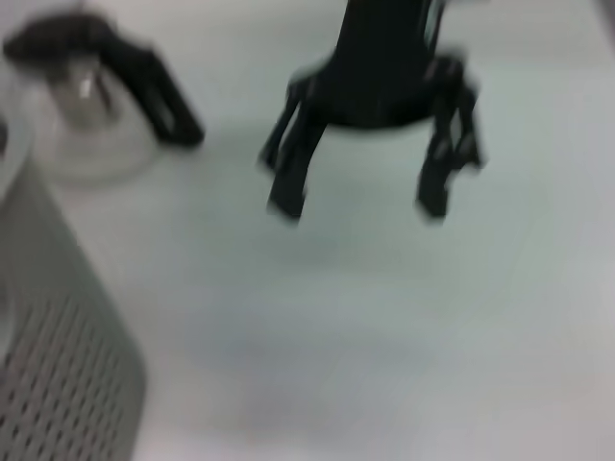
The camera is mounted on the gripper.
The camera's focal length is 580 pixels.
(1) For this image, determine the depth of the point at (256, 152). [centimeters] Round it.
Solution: about 51 centimeters
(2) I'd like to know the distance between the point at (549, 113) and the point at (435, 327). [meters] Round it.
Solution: about 0.25 meters
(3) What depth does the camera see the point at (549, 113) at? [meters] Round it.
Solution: about 0.51 meters
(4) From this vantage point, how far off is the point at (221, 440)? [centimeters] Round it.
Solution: about 34 centimeters
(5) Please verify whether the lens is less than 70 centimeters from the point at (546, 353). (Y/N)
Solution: Y
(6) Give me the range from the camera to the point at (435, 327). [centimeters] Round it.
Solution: about 37 centimeters
